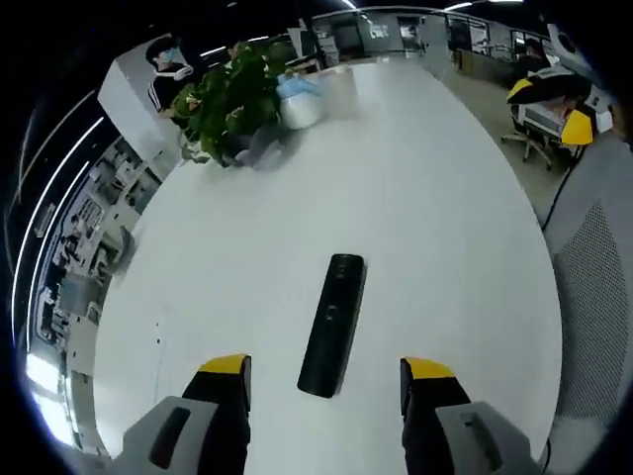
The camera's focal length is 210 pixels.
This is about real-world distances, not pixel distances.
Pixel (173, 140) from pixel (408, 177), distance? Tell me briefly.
Looks like 259.1 cm.
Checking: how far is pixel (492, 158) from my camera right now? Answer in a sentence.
It's 24.7 cm away.
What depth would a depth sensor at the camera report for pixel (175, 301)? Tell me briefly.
28.7 cm, roughly.
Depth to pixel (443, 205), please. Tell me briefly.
About 23.3 cm from the camera.
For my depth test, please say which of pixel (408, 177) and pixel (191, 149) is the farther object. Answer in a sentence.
Pixel (191, 149) is further.
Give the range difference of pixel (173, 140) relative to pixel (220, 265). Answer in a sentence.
Pixel (173, 140) is farther by 135.0 cm.
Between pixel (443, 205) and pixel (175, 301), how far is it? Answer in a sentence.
It's about 44.1 cm.
